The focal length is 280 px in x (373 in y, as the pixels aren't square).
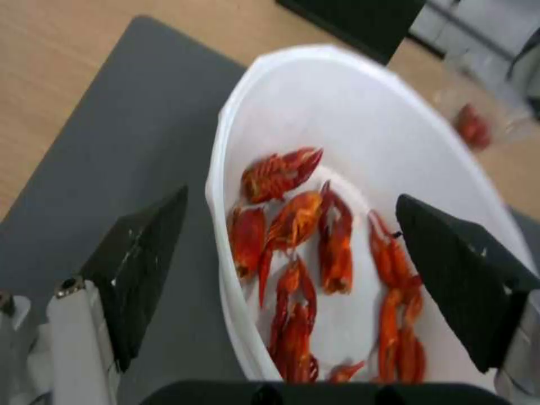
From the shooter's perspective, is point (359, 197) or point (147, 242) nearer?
point (147, 242)

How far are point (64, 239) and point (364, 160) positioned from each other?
25.1 centimetres

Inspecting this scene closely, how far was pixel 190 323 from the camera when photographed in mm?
196

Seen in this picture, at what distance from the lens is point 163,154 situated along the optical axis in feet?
0.801

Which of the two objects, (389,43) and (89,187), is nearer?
(89,187)

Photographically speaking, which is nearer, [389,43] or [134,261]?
[134,261]

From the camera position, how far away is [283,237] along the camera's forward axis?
21.8cm

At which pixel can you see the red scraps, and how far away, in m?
(291, 279), 0.208 m

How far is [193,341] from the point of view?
19.2 centimetres

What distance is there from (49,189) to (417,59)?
23.25 inches

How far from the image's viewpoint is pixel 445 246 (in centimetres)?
9.5

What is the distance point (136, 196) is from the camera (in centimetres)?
22.0

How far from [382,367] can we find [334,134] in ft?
0.509

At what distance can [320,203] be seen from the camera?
235mm

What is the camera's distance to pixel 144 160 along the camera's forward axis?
236mm

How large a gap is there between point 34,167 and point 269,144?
181mm

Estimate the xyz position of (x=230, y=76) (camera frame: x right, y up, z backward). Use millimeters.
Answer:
(-45, 110, -317)

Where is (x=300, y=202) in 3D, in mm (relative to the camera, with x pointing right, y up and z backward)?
(26, 1, -227)
